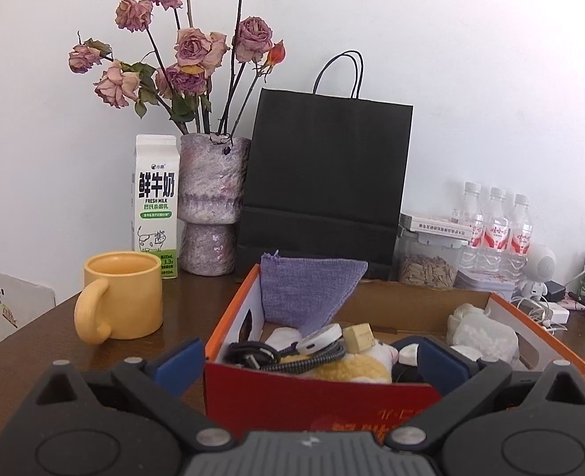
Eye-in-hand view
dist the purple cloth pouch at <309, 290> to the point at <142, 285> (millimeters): 185
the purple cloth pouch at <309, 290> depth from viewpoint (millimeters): 372
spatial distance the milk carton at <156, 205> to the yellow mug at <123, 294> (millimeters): 216
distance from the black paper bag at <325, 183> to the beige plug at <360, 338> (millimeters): 316
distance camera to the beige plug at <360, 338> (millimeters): 256
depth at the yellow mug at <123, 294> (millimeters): 313
